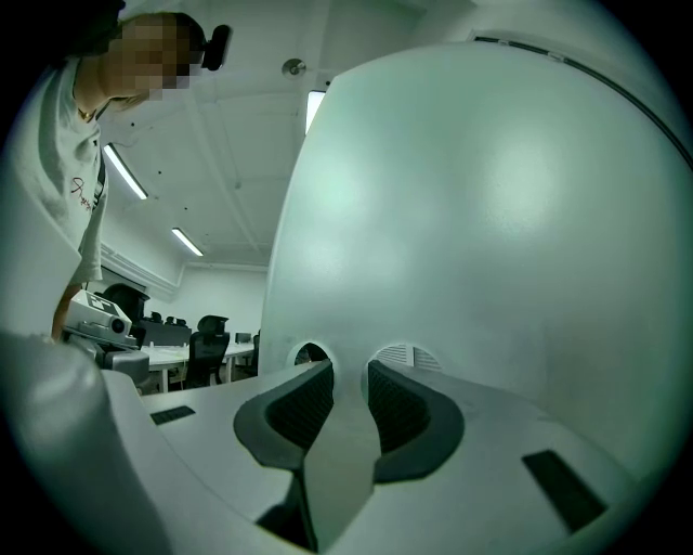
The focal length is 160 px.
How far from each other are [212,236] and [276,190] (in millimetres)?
2506

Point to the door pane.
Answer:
(488,237)

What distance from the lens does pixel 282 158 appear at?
2.228 metres

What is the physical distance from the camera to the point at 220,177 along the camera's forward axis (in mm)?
2174

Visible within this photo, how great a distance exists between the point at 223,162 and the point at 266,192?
3.290 ft

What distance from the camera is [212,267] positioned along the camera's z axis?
4.378 meters

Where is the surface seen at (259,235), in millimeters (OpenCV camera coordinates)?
(-2466, -1186, 4151)

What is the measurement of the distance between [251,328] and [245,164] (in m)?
3.993

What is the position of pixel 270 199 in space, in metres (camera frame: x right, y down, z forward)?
(-1.636, -1.649, 3.059)

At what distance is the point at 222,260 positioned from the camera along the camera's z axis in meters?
4.386

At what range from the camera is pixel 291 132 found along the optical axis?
5.978ft

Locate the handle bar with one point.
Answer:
(341,434)

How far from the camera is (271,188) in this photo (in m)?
2.777

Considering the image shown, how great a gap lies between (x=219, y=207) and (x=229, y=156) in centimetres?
129.5

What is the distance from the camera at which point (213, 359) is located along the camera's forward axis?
103.6 centimetres

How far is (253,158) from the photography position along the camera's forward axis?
2.128m
